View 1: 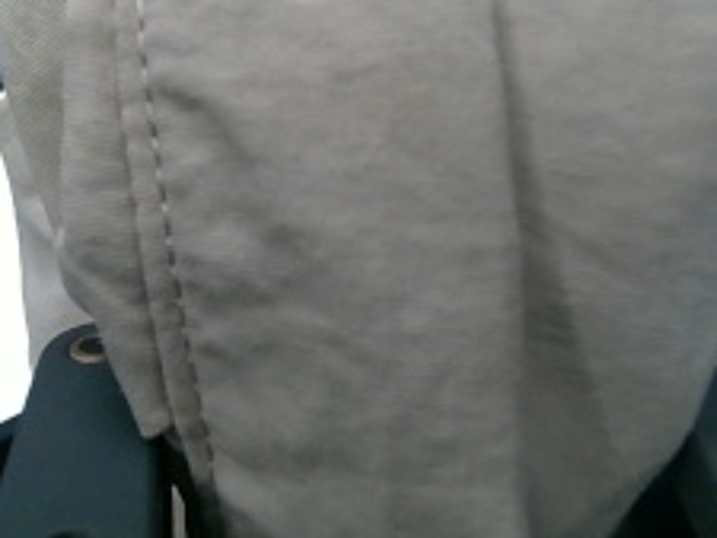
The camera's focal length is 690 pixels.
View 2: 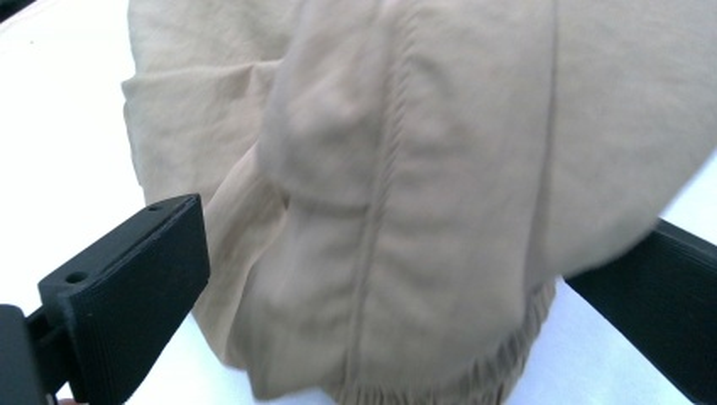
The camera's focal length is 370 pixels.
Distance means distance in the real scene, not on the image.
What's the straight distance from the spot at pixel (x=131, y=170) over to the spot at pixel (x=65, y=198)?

3.7 centimeters

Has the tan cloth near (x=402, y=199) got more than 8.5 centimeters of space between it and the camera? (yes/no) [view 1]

no

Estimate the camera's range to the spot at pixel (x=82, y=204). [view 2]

19.7 centimeters

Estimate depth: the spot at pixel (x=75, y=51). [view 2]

26.7 centimeters

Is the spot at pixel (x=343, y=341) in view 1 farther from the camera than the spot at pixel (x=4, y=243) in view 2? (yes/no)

no

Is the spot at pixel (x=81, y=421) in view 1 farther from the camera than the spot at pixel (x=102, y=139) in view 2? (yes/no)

no

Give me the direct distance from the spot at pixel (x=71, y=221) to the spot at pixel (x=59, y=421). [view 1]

2.1 centimeters

